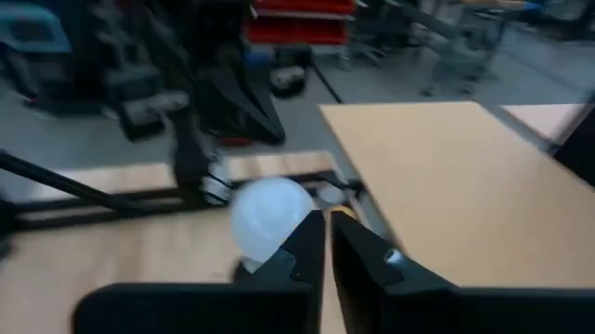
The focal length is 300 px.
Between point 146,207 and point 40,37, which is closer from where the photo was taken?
point 146,207

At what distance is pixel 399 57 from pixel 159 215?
4032 mm

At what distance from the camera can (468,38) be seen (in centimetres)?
355.5

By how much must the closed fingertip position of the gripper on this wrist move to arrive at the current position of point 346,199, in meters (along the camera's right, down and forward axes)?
(0.108, 0.060, 0.651)

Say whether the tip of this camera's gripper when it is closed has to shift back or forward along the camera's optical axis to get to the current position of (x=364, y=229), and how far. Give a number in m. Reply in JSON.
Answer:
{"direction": "back", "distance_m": 0.022}

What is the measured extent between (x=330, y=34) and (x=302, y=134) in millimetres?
1636

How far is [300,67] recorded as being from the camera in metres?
0.309

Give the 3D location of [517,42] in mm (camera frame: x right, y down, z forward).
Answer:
(3673, -2138, 5022)

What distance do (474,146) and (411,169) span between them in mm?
315

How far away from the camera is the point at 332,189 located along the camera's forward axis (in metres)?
0.766

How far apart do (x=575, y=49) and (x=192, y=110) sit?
23.050 feet

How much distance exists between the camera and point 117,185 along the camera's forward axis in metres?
0.744

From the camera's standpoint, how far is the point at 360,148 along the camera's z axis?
94.7 centimetres

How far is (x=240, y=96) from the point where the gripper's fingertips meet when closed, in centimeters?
16.5

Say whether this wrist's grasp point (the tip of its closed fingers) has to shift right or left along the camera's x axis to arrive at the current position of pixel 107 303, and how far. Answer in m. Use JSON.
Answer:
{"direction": "left", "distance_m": 0.033}

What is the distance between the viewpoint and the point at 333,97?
9.834 ft

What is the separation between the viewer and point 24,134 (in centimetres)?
206.6

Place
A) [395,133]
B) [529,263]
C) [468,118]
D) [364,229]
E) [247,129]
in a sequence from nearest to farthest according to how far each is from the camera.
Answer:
[364,229], [247,129], [529,263], [395,133], [468,118]

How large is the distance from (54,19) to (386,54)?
3449 mm

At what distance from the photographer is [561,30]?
515.8cm

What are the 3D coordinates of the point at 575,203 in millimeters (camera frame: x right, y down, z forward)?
(798, 101, 863)

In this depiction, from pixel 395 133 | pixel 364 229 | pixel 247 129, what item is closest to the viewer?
pixel 364 229

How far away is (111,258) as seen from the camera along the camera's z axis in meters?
0.602

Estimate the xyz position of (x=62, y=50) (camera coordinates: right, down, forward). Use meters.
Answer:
(-1.539, -0.772, 1.941)

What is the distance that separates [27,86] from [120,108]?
8.740 ft

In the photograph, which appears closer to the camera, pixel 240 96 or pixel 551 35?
pixel 240 96

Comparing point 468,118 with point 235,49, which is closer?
point 235,49
